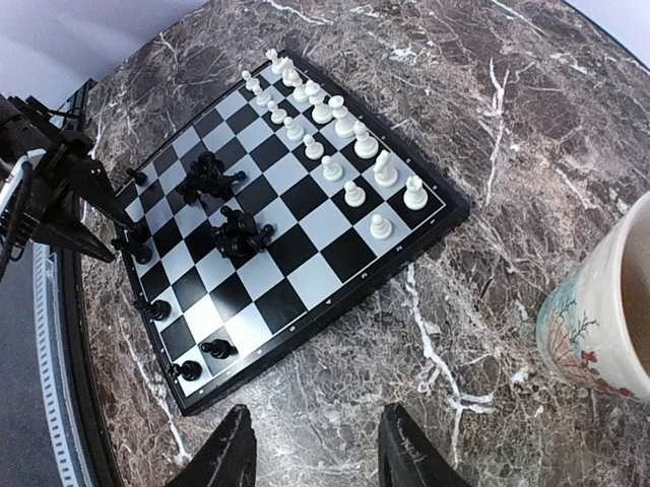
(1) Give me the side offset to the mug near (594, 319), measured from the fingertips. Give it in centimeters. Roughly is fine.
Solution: With respect to the gripper tips, the lateral displacement of the mug near (594, 319) is 11 cm right.
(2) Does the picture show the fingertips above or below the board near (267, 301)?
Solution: The fingertips appear below the board near (267, 301) in the picture.
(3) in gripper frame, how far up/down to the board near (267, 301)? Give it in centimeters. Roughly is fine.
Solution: The up/down move of the end effector in its own frame that lines it up with the board near (267, 301) is 7 cm down.
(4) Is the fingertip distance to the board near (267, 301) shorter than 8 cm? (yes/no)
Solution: No
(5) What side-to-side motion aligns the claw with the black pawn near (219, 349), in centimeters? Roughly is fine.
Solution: The lateral move that lines the hand up with the black pawn near (219, 349) is 7 cm left.
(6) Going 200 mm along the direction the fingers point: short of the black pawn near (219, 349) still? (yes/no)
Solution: No
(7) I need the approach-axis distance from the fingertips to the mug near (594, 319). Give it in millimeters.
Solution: The along-axis distance from the fingertips to the mug near (594, 319) works out to 21 mm.
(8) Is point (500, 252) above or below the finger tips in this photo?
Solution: In the photo, point (500, 252) is above the finger tips.
